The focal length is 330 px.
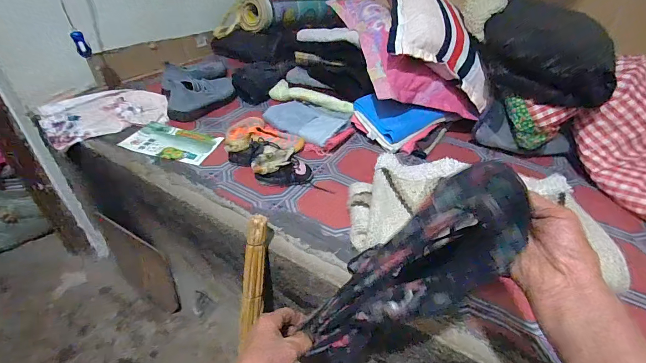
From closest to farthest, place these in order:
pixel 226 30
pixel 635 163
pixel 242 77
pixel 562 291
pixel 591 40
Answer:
pixel 562 291 < pixel 591 40 < pixel 635 163 < pixel 242 77 < pixel 226 30

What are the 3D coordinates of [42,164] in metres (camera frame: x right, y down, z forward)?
(-0.841, -0.052, 0.988)

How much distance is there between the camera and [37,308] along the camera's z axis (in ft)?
3.659

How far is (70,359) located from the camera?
0.976 metres

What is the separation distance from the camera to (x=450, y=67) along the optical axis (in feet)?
2.519

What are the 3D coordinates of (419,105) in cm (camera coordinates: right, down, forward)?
(24.4, -19.2, 83.8)

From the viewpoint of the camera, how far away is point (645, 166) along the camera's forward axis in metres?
0.740

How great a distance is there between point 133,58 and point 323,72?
2.072 ft

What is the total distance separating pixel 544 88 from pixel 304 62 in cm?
61.0

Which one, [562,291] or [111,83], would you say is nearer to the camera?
[562,291]

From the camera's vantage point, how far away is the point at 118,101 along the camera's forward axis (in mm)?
908

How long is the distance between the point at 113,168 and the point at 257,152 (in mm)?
355

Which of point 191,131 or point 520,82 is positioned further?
point 191,131

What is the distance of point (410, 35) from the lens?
74.0cm

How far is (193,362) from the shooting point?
961 mm

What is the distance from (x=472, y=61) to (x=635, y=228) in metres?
0.517

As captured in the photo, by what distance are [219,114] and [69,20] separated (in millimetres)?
451

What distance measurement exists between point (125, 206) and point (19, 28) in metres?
0.488

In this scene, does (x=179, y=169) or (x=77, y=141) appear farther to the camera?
(x=77, y=141)

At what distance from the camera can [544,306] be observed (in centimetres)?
26.8

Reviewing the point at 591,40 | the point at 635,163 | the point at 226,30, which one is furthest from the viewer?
the point at 226,30

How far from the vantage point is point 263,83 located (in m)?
1.039

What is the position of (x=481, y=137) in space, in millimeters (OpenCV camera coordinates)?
(421, -117, 879)
